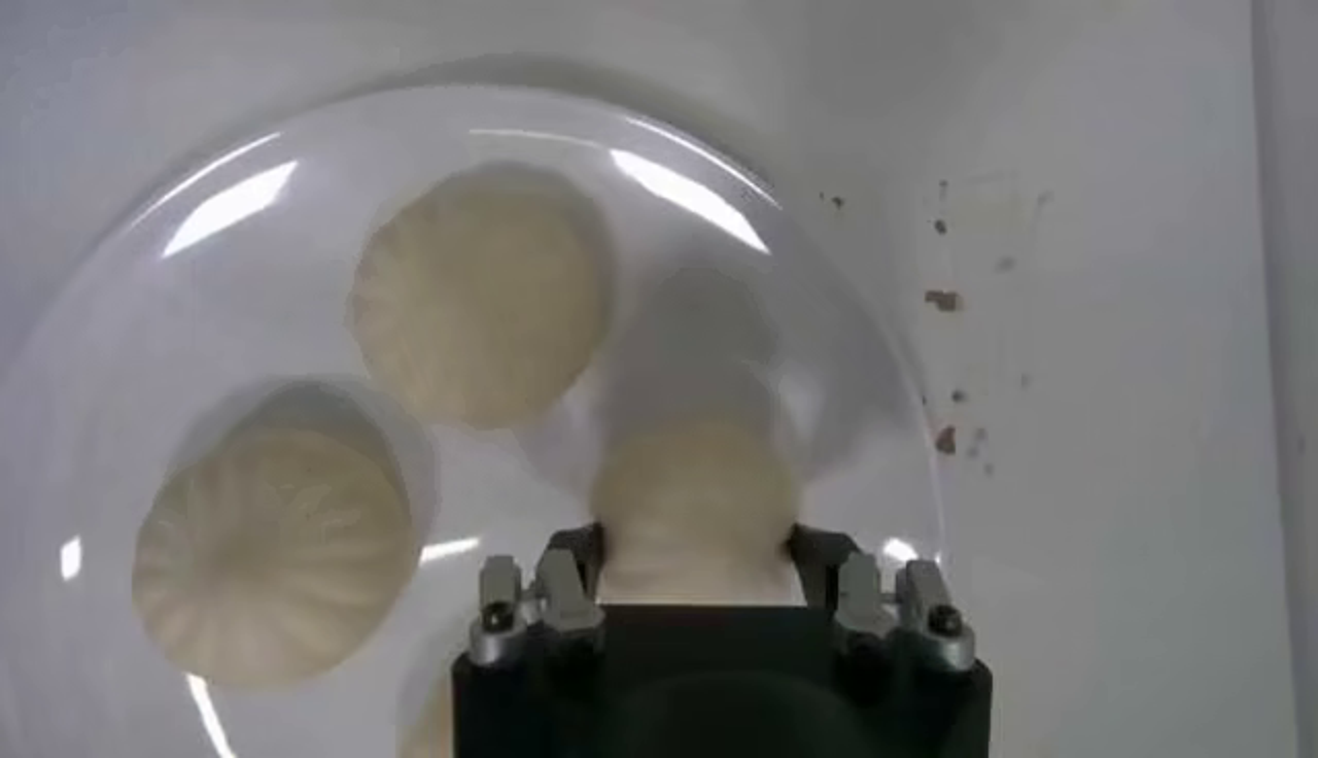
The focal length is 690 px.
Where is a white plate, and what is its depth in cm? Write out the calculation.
Position in the image: (194, 320)
Edge pixels: (296, 117), (472, 599)
Size in pixels = √((472 − 296)² + (599 − 117)²) = 513 px
True size ≈ 17.2 cm
Distance from the camera = focal length × true size ÷ size in pixels = 690 × 17.2 ÷ 513 = 23.1 cm
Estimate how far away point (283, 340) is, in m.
0.23
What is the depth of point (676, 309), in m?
0.25
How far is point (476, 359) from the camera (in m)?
0.22
